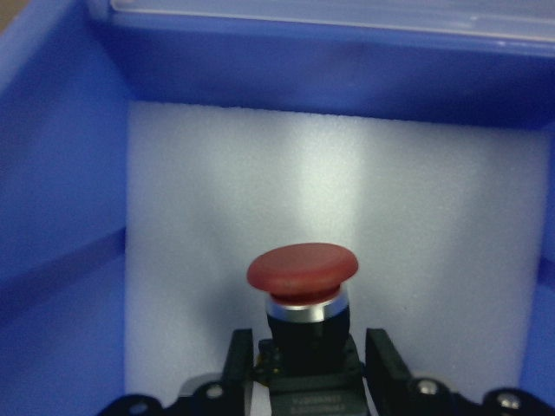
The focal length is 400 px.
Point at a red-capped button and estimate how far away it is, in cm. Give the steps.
Position in the image: (299, 273)
Endpoints: (247, 273), (355, 273)
Apparent size = 355 - 247 = 108 px
Physical size ≈ 3.7 cm
Distance = focal length × physical size / apparent size = 400 × 3.7 / 108 = 13.7 cm
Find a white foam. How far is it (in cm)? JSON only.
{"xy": [436, 205], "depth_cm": 16.8}
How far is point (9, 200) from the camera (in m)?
0.099
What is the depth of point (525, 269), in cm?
17.0
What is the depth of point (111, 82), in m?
0.144
